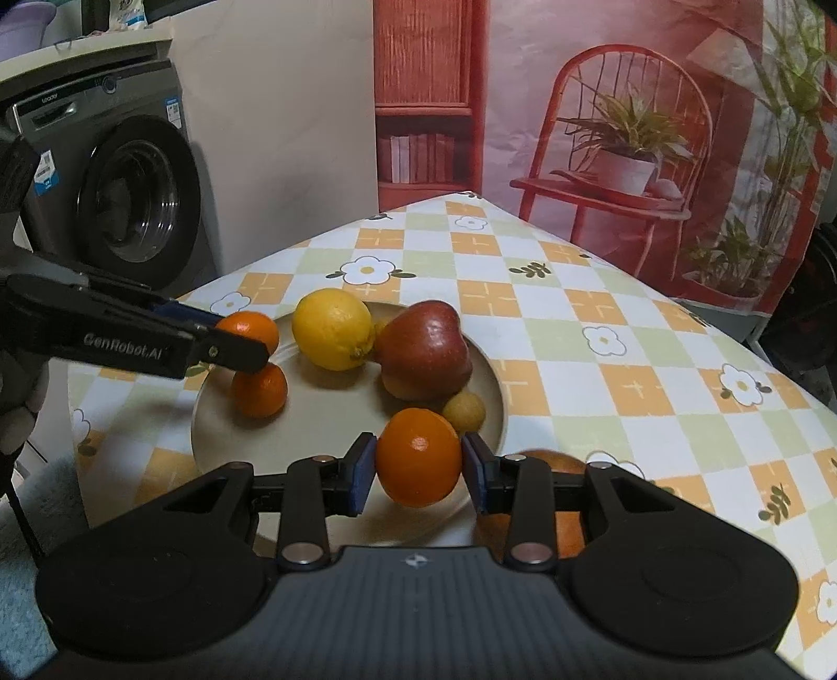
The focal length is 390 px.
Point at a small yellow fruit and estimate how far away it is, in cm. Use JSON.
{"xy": [332, 327], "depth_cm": 24.1}
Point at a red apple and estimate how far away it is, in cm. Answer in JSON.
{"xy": [422, 355], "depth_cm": 21.8}
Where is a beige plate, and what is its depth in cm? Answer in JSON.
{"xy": [329, 407], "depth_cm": 24.8}
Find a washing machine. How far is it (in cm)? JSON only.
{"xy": [114, 192], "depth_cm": 75.3}
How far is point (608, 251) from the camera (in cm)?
80.8
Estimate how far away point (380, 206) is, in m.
0.79
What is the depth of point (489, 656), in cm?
3.5
